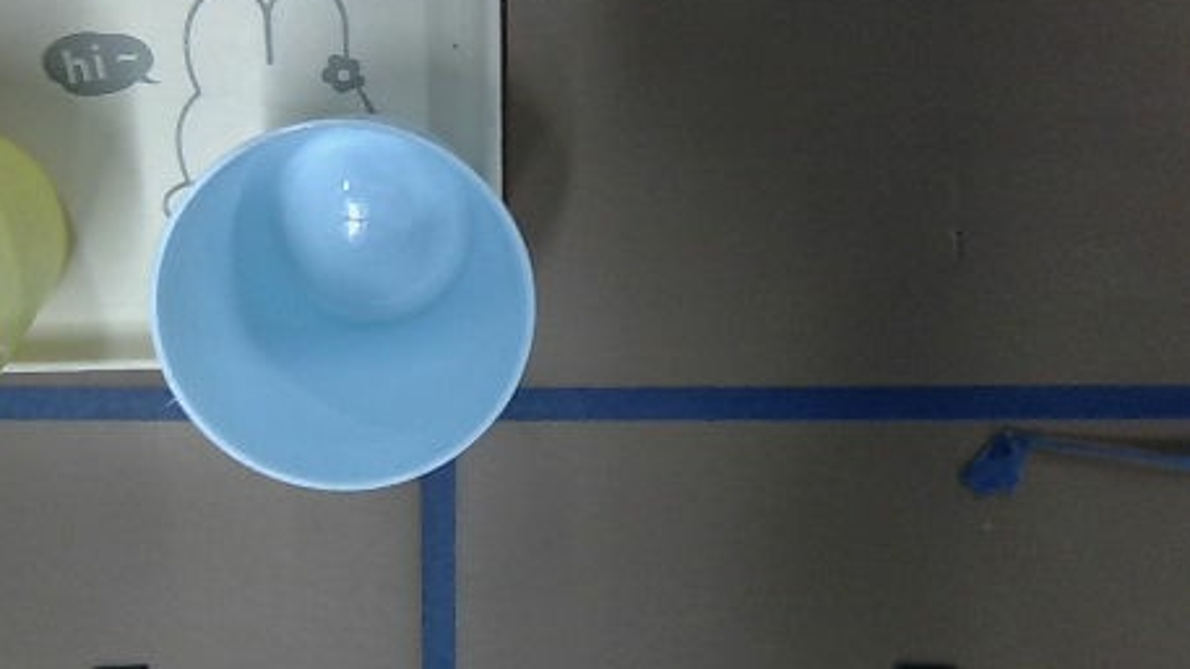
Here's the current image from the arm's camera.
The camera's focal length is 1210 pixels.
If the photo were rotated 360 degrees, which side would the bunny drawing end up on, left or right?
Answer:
left
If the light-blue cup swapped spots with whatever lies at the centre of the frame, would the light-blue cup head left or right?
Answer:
right
